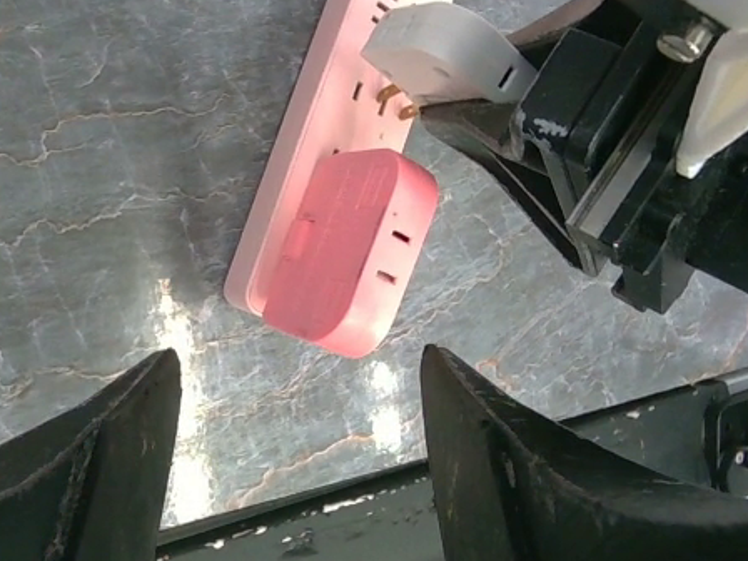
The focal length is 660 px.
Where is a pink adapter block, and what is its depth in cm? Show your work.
Pixel: (356, 234)
Endpoints: (314, 342), (389, 151)
Size in the image = sqrt((389 - 314)^2 + (342 - 151)^2) = 205 px
True size ≈ 6.3 cm
Depth = focal length * true size / size in the image = 660 * 6.3 / 205 = 20.3 cm
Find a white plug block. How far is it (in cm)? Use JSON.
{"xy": [438, 50], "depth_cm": 18.4}
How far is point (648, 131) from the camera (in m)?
0.116
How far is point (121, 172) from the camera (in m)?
0.236
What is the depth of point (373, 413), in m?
0.297
